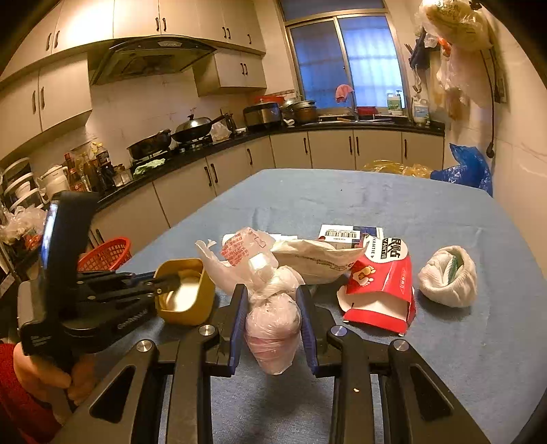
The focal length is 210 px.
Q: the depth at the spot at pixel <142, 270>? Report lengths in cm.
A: 28.9 centimetres
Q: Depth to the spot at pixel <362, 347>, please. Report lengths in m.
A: 0.063 metres
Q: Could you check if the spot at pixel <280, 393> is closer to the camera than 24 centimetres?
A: yes
